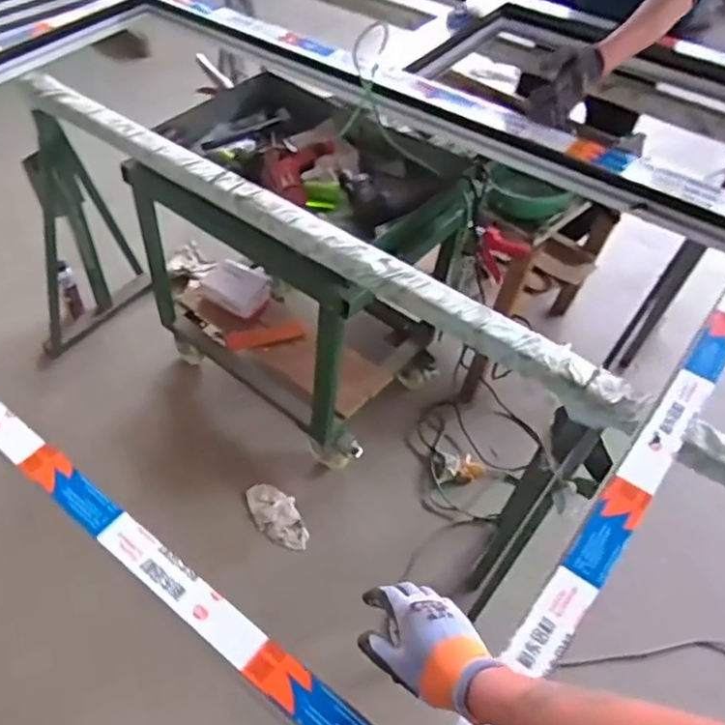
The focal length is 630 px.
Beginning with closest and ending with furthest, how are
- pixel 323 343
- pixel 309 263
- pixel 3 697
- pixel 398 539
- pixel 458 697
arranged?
pixel 458 697 → pixel 3 697 → pixel 309 263 → pixel 323 343 → pixel 398 539

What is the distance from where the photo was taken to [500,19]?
5.940 ft

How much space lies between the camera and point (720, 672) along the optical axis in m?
1.683

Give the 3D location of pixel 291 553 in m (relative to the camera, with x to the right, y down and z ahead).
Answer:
(-0.194, 0.514, 1.647)

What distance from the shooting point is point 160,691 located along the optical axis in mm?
1058

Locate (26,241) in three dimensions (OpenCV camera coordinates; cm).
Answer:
(-107.6, -39.0, 191.3)

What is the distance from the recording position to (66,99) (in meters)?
1.457

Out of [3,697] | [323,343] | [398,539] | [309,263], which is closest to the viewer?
[3,697]

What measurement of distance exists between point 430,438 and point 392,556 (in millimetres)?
436

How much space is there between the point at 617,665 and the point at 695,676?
177 mm

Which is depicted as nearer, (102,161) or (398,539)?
(398,539)

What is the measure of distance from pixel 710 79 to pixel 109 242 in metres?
1.712

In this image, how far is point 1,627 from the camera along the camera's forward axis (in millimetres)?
954

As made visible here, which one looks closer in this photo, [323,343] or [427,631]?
[427,631]

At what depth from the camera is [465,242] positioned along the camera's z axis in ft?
5.381

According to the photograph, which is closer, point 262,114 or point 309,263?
point 309,263

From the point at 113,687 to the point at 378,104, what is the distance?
1.318 metres

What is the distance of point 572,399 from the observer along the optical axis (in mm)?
1028

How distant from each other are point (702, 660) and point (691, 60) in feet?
4.864

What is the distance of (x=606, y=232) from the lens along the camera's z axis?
6.967ft

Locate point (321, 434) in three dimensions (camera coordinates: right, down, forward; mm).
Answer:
(-112, 190, 1635)

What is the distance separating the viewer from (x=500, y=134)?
1.393 m

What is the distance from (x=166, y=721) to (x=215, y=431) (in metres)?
0.987
